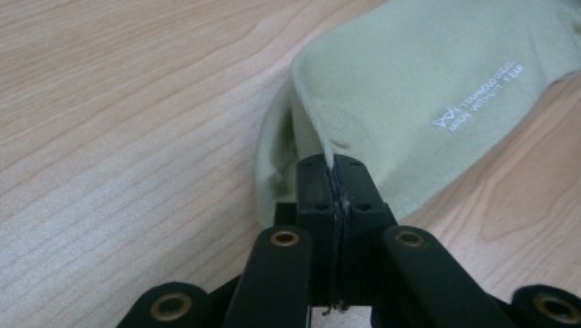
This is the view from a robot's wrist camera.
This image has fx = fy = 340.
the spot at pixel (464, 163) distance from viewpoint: 12.4 cm
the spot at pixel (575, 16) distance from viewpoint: 16.8 cm
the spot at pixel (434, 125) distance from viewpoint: 12.9 cm
